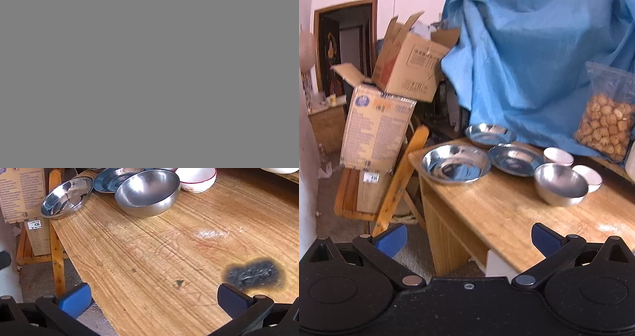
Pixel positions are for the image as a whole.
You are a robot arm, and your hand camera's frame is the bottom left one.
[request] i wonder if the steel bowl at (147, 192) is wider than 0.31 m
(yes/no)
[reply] no
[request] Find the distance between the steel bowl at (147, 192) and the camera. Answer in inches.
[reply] 15.9 in
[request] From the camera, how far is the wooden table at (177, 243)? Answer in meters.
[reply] 0.327 m
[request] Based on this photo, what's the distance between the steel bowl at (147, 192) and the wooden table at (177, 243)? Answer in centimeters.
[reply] 13.9 cm
